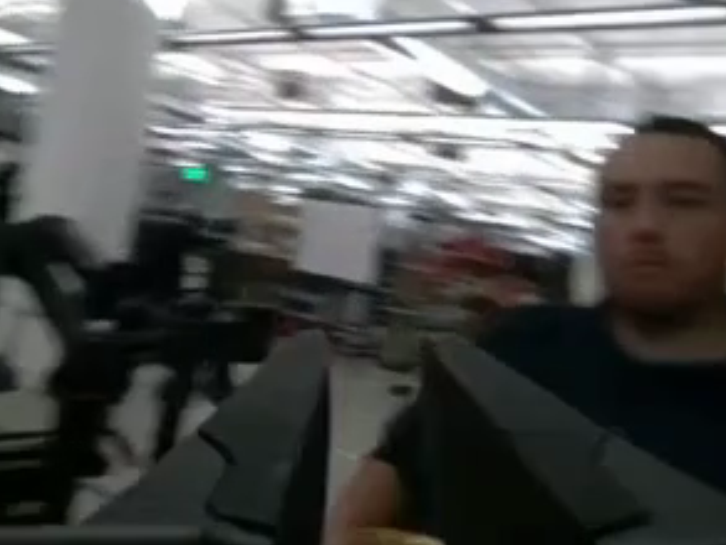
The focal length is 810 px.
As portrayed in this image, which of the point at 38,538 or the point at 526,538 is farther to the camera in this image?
the point at 526,538

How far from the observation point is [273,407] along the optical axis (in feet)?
0.266

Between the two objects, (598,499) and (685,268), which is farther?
(685,268)

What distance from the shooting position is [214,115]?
4865mm

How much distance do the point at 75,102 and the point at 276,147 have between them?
1894mm

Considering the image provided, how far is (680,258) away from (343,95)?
4.202 metres

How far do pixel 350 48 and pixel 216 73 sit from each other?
824 mm

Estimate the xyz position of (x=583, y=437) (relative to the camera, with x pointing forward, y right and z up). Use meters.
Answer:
(0.076, 0.020, -0.015)

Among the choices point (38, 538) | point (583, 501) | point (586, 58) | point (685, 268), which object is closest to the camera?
point (38, 538)

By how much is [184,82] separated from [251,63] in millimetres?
445

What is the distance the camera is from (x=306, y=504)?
73 millimetres

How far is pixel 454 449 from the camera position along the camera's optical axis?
0.091 meters

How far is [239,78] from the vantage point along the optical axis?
475.3 centimetres

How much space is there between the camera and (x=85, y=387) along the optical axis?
86.1 cm

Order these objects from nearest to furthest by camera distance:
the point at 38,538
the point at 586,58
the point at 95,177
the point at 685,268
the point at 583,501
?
the point at 38,538
the point at 583,501
the point at 685,268
the point at 95,177
the point at 586,58

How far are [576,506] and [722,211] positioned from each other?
2.152ft

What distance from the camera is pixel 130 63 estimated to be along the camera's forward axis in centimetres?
308.8

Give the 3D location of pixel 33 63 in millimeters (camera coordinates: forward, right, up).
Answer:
(4076, -1751, 1110)

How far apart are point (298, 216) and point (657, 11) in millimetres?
2052

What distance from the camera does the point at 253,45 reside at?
4.621 meters

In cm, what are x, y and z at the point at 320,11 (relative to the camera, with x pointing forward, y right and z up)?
(452.4, -24.8, 150.3)

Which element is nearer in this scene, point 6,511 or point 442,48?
point 6,511

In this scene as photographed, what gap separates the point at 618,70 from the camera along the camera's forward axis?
4.518 metres
